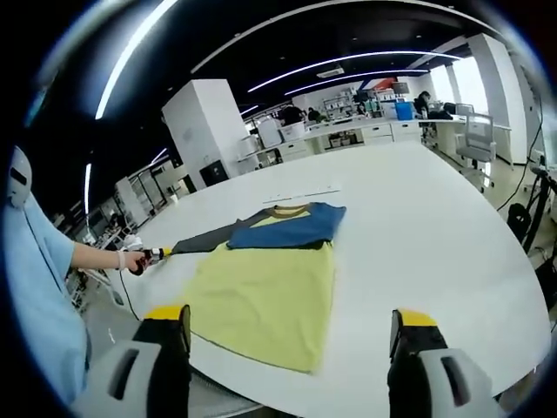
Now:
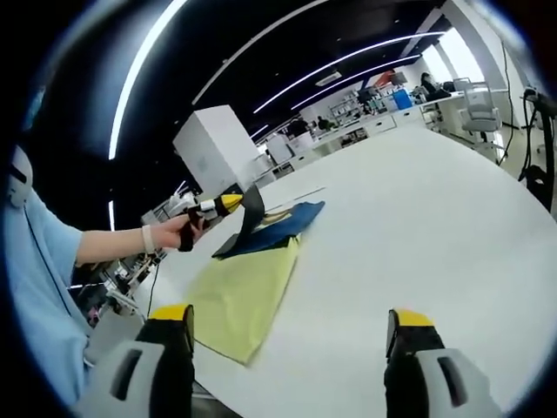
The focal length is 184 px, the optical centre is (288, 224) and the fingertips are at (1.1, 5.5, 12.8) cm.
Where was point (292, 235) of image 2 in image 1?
[325, 239]
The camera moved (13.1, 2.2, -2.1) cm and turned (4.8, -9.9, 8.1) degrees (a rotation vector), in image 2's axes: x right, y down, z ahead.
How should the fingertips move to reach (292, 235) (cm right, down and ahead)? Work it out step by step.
Match in image 1: (325, 239)
Lens distortion: small
With the camera's turn undone = (325, 239) rotated by (-4.8, 9.9, -8.1) degrees = (363, 248)
Parallax in x = 363 − 292 = 71 px
Pixels from centre = 363 − 288 = 75 px
Depth = (focal length × move right − pixels from centre × move ahead) / parallax = (184 × 13.1 − 75 × (-2.1)) / 71 = (2410.4 − (-157.5)) / 71 = 2567.9 / 71 = 36.2 cm
Right of the camera = (x − centre x) × depth / focal length = (292 − 288) × 36.2 / 184 = 0.8 cm
Down from the camera = (y − centre y) × depth / focal length = (235 − 224) × 36.2 / 184 = 2.2 cm
Offset = (right, down, depth) − fingertips = (0.8, 2.2, 36.2) − (1.1, 5.5, 12.8) = (-0.3, -3.3, 23.4) cm
Between the fingers? no
